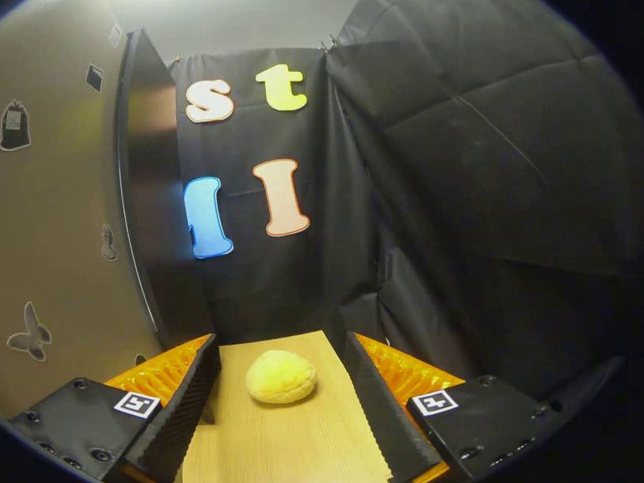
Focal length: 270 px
pixel column 376, row 292 depth value (inches): 35.2
estimated depth of pixel column 143, row 68 (inches): 10.1
Euclidean pixel column 247, row 253–pixel column 354, row 222 (inches): 15.3
sensor-to-pixel column 354, row 222 distance (inches): 35.0
